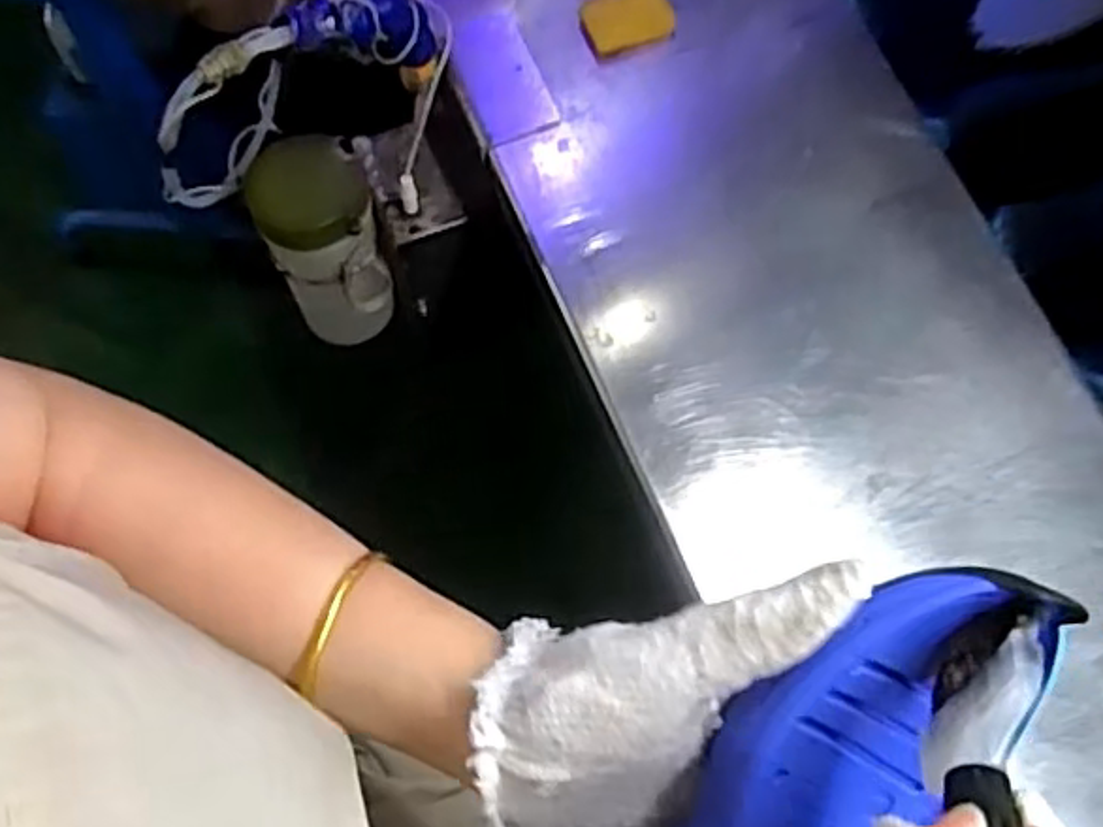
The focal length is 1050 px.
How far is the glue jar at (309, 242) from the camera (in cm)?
71.1
